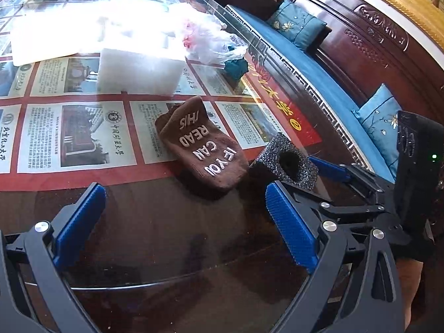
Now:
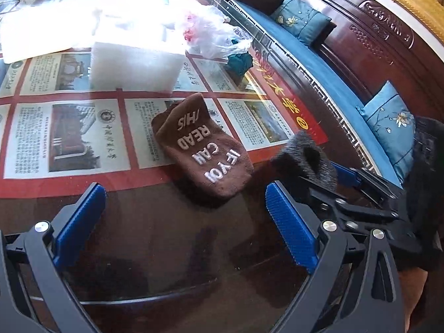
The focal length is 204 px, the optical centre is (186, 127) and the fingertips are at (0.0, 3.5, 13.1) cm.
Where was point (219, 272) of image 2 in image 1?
[216, 265]
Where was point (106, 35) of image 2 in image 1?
[112, 42]
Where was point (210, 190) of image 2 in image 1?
[210, 182]
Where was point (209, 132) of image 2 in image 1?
[207, 132]
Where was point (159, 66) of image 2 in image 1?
[161, 72]
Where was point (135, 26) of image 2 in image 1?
[137, 34]
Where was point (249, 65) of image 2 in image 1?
[245, 70]
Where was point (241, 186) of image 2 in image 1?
[237, 180]
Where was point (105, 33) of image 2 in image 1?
[111, 40]
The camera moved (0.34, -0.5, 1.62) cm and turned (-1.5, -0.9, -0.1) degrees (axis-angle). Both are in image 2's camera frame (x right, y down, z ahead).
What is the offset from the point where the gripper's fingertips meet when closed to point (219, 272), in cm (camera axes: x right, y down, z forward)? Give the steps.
Same point in image 1: (216, 265)
Lens distortion: too large to triangulate
Estimated depth ≈ 11.1 cm
Right of the camera ≈ 2.3 cm
Down from the camera ≈ 9.8 cm
Offset = (right, down, depth) − fingertips = (2.3, 9.8, 11.1) − (0.0, 3.5, 13.1) = (2.3, 6.3, -2.0) cm
Between the fingers? no
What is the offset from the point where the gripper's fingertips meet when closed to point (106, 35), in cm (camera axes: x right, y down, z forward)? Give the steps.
Same point in image 1: (112, 42)
Lens distortion: too large to triangulate
Estimated depth ≈ 15.3 cm
Right of the camera ≈ -6.9 cm
Down from the camera ≈ -8.0 cm
Offset = (right, down, depth) − fingertips = (-6.9, -8.0, 15.3) − (0.0, 3.5, 13.1) = (-6.9, -11.5, 2.2) cm
Between the fingers? no
